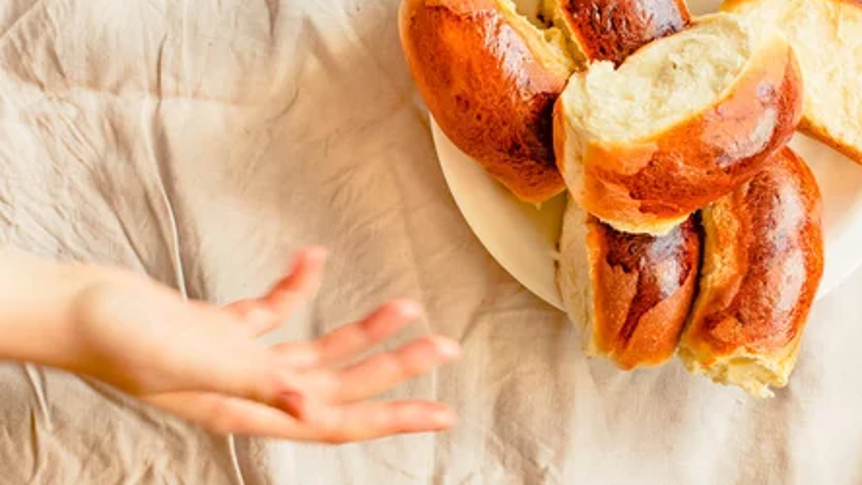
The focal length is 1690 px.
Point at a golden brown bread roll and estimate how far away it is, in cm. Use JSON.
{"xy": [758, 278], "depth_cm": 79.1}
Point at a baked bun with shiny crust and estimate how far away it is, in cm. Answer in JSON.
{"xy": [486, 74], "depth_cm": 77.7}
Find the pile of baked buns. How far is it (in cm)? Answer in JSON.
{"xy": [674, 97], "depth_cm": 76.9}
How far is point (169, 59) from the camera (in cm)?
85.5
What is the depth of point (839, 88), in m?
0.820
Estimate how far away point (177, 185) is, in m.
0.849
